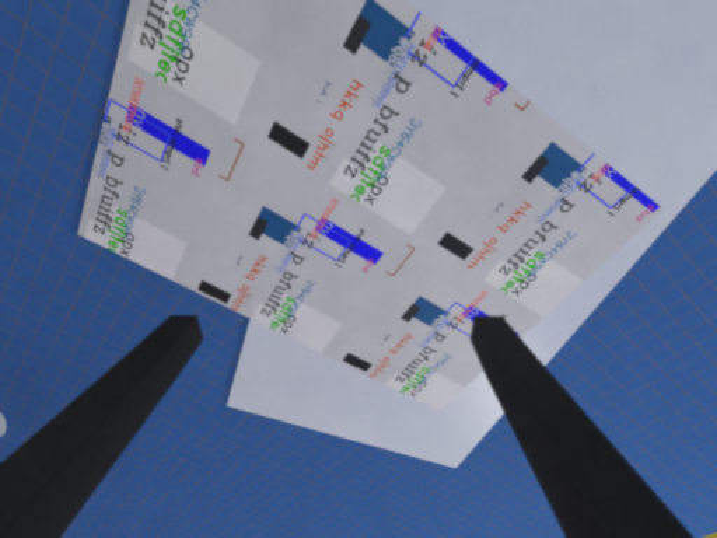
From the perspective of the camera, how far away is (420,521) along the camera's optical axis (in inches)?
14.63

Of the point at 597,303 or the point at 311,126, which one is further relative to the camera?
the point at 597,303

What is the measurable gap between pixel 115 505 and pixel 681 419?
577 mm

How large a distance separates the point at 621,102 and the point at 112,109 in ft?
0.88

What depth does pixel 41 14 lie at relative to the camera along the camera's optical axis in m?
0.16

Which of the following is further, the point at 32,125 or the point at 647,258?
the point at 647,258

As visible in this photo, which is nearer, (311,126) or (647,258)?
(311,126)

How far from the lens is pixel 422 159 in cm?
18.6

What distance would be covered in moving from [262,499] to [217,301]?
0.26 m

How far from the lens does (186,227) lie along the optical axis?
0.21 meters

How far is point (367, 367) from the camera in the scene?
0.859 ft

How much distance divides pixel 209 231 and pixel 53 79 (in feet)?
0.36

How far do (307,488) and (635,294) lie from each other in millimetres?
345

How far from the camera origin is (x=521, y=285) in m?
0.22

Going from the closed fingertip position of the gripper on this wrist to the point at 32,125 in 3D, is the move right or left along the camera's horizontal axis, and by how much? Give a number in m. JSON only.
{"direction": "left", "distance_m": 0.178}

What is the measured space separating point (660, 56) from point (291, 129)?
18.6cm

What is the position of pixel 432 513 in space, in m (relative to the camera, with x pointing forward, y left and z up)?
(0.363, -0.080, -0.267)

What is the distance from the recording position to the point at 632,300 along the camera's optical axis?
0.747 ft

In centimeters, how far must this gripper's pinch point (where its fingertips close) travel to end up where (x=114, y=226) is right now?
18.9

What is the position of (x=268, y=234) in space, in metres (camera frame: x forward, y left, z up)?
(0.212, 0.058, 0.022)

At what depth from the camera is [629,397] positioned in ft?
0.89

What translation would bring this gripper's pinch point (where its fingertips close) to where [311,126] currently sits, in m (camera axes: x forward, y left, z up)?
(0.074, 0.018, 0.096)

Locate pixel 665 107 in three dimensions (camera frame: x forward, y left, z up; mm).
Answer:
(170, -158, 83)

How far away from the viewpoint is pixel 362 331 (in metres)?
0.24
